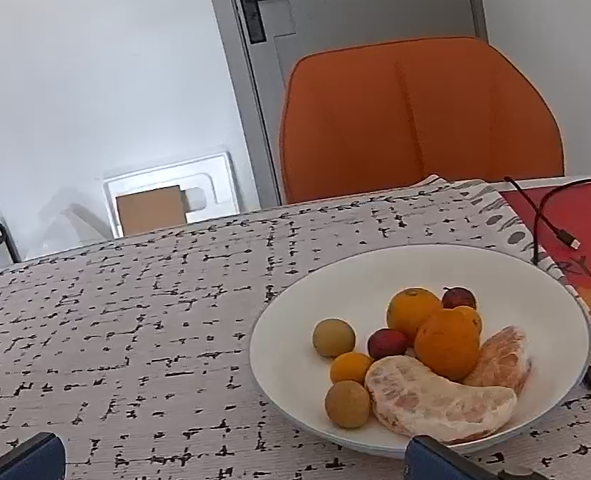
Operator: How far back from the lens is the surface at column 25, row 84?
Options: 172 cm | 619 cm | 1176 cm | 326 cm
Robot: 172 cm
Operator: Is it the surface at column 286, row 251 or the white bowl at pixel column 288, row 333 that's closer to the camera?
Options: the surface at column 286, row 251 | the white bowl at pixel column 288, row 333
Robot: the white bowl at pixel column 288, row 333
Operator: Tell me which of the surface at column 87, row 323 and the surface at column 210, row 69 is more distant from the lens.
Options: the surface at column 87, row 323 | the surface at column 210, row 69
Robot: the surface at column 210, row 69
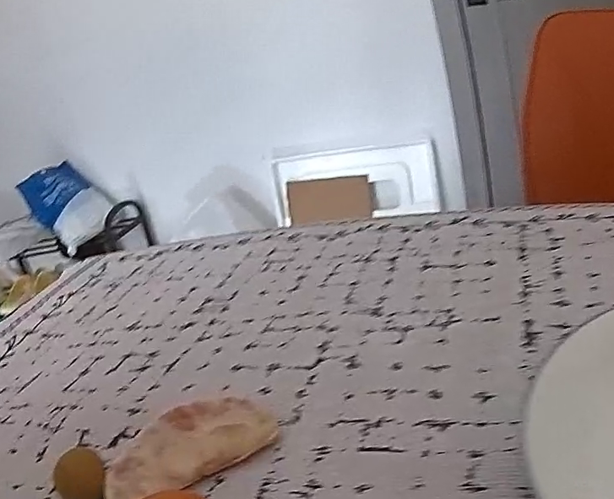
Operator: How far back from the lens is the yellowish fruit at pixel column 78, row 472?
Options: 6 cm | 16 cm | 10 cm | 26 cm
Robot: 26 cm
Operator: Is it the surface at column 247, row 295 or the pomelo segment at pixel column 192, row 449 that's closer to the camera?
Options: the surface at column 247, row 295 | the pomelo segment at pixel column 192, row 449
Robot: the pomelo segment at pixel column 192, row 449
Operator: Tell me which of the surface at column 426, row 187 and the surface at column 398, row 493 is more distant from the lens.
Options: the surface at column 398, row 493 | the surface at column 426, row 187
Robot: the surface at column 426, row 187
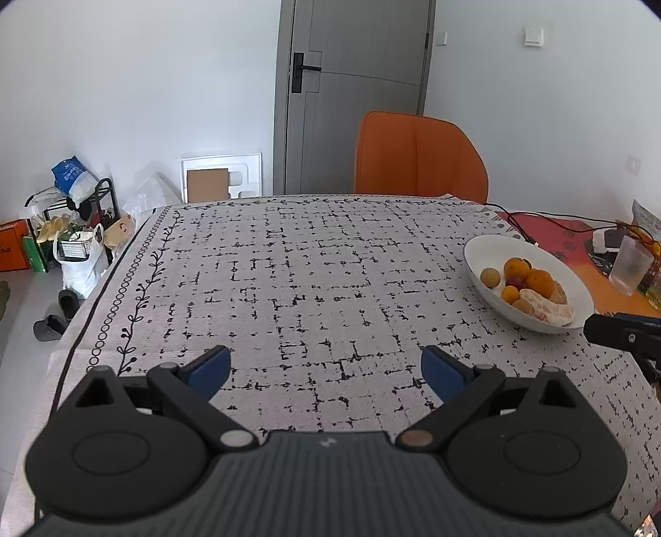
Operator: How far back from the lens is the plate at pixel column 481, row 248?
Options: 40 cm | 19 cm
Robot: 40 cm
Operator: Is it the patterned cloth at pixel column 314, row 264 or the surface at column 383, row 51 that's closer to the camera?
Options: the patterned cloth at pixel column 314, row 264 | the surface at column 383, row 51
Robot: the patterned cloth at pixel column 314, row 264
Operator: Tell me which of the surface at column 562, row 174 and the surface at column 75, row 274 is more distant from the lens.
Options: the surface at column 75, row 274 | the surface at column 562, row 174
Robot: the surface at column 75, row 274
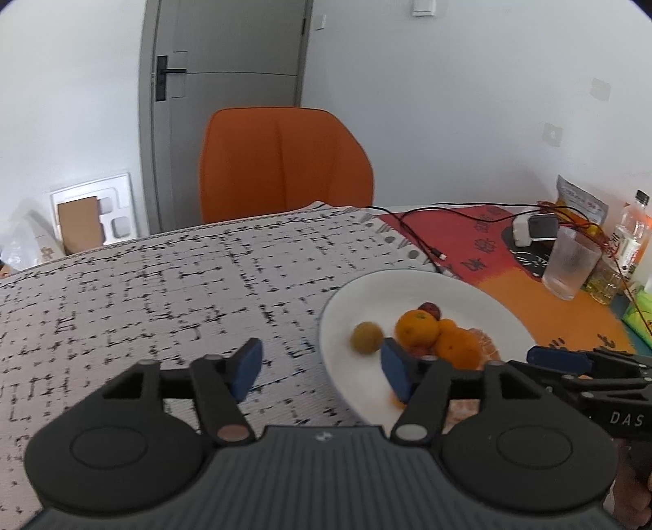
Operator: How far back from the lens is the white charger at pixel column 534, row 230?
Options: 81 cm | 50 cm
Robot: 50 cm
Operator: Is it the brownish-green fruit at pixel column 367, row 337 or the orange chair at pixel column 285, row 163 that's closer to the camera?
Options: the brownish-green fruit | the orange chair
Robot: the brownish-green fruit
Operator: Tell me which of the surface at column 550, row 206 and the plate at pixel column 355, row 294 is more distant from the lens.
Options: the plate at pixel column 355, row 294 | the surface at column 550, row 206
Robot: the surface at column 550, row 206
